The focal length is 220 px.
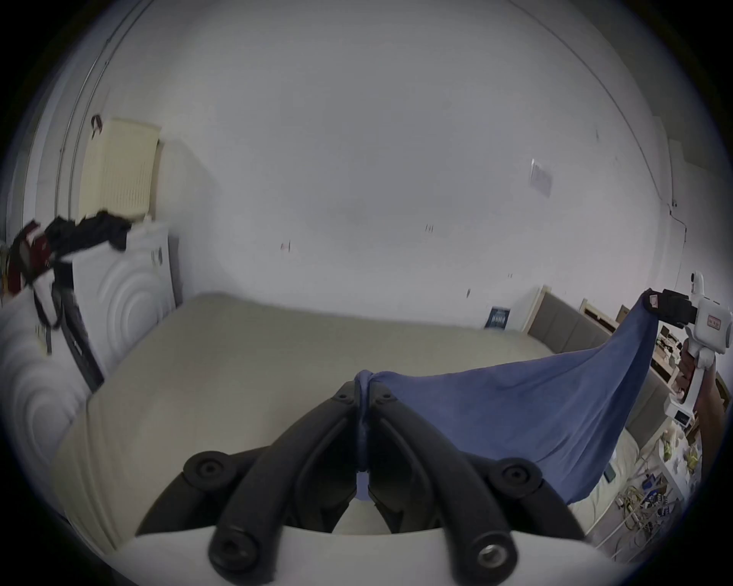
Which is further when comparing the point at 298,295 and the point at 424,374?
the point at 298,295

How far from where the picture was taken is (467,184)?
0.89 metres

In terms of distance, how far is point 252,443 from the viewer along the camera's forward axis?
0.36 m

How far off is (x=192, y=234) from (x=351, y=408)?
1167 mm

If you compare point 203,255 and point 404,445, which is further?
point 203,255

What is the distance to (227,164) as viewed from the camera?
720mm

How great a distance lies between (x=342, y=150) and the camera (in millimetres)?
775

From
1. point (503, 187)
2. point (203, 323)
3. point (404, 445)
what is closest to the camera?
point (404, 445)

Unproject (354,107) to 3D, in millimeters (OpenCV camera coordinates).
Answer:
(-54, -796, 698)

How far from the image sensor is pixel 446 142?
0.80m

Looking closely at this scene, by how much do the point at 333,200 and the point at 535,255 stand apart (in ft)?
4.05

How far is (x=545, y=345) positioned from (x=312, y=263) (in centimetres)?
143.3

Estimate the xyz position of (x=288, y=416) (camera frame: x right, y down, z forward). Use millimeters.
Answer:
(-194, 300, 456)

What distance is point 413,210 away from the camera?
91.5 cm

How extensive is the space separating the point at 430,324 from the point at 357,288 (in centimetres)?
43.5

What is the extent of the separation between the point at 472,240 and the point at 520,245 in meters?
0.37

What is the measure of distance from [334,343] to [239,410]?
417mm

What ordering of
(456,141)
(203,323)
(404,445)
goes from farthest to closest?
(456,141) → (203,323) → (404,445)

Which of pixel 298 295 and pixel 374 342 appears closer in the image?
pixel 374 342

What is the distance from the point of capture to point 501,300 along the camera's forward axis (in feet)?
3.86

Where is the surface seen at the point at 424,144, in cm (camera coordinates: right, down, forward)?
(25.4, -66.7, 79.6)

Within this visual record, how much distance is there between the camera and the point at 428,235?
3.179ft

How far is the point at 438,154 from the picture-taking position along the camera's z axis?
82.0 cm
